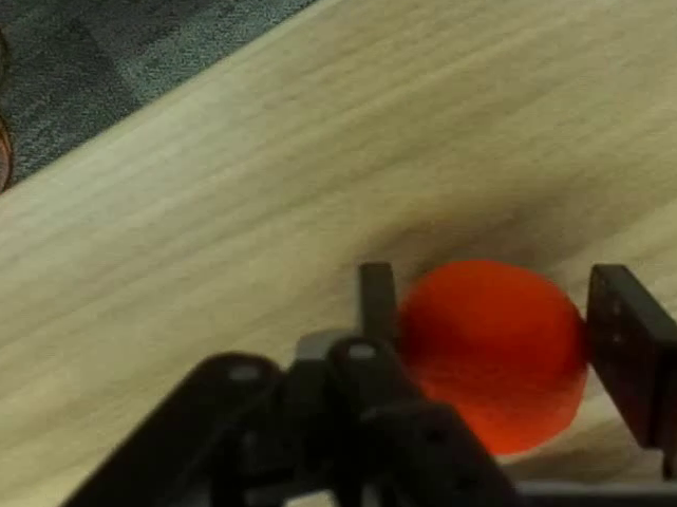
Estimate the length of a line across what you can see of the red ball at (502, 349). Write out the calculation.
Real size ≈ 4.4 cm
Edges: (423, 276), (574, 415)
Apparent size = √((574 - 423)² + (415 - 276)²) = 205 px
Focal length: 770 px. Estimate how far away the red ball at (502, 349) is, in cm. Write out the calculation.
Depth = focal length · real size / apparent size = 770 · 4.4 / 205 = 16.5 cm
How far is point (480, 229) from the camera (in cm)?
19.0
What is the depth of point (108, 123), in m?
1.286
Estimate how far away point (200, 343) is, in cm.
19.9
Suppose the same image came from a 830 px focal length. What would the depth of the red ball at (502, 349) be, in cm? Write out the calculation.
Depth = focal length · real size / apparent size = 830 · 4.4 / 205 = 17.8 cm
